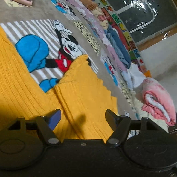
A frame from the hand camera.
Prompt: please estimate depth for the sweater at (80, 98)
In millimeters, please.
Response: 227mm.

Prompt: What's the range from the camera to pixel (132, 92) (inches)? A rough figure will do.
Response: 46in.

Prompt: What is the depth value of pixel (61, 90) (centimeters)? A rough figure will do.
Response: 18cm.

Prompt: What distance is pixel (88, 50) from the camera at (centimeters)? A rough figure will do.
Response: 50cm.

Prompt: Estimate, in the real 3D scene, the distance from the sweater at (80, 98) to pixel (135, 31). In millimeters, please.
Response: 1749mm.

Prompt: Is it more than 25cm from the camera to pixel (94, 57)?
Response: Yes.

